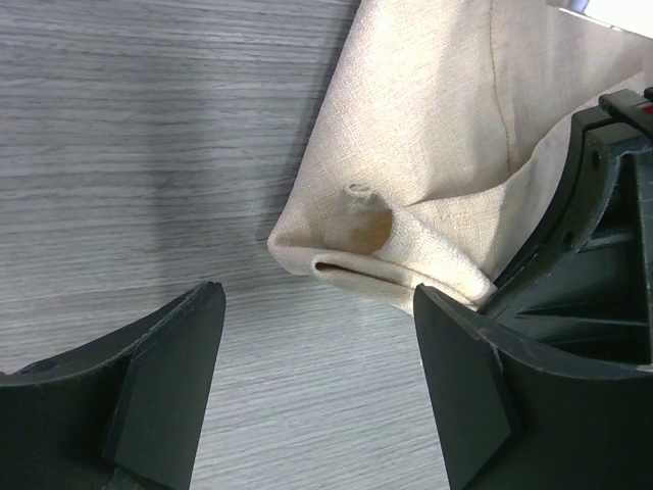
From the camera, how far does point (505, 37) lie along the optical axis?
0.641 feet

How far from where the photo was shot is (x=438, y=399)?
0.12m

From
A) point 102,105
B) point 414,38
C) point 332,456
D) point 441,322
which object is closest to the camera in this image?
point 441,322

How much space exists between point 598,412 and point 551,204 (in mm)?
142

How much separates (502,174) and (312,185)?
10.4 cm

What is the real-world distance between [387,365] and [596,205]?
0.12 m

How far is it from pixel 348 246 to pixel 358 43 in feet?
0.27

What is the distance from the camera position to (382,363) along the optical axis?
20.7 cm

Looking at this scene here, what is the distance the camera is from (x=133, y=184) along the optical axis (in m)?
0.15

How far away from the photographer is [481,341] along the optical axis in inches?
3.57

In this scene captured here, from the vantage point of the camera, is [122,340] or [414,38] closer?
[122,340]

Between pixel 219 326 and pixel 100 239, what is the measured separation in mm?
58

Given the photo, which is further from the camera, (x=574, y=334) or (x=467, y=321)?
(x=574, y=334)

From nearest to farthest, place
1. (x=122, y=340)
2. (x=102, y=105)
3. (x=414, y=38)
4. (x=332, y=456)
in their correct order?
(x=122, y=340), (x=102, y=105), (x=414, y=38), (x=332, y=456)

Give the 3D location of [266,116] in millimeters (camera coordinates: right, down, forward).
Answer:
(-25, -54, 165)

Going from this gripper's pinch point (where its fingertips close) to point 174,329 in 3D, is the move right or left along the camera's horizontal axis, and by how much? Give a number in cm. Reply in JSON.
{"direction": "left", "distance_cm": 3.5}

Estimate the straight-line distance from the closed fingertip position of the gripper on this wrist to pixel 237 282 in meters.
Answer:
0.04

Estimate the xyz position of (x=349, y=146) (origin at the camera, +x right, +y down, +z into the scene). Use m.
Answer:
(0.009, -0.042, 0.166)

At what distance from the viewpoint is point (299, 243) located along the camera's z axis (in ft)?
0.54

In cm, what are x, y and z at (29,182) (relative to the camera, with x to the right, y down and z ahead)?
(-10.6, -2.3, 14.1)

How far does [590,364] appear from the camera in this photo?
0.08 m

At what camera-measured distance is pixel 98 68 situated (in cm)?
14.2

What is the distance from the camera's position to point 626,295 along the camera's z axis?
0.16 meters

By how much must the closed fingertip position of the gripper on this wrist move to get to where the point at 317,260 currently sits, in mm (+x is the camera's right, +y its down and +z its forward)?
(0, -13, 9)

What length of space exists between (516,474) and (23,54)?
185 mm

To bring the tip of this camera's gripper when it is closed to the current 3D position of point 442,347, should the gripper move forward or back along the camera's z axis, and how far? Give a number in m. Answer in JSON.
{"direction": "back", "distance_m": 0.033}

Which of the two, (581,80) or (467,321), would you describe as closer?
(467,321)
